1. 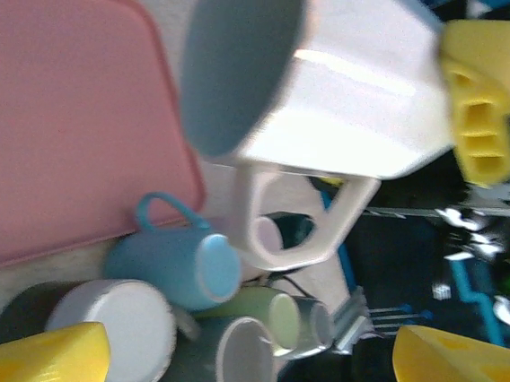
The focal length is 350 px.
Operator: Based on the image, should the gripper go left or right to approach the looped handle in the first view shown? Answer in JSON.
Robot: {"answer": "left"}
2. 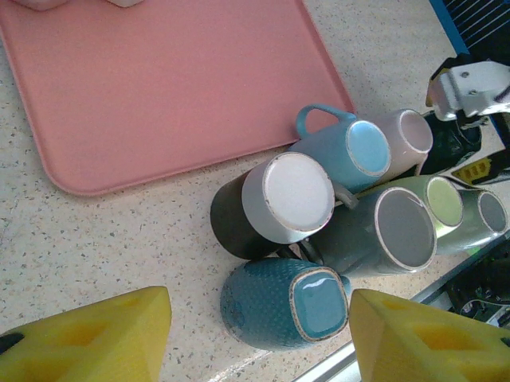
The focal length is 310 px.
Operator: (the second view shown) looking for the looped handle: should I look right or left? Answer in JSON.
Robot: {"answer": "right"}
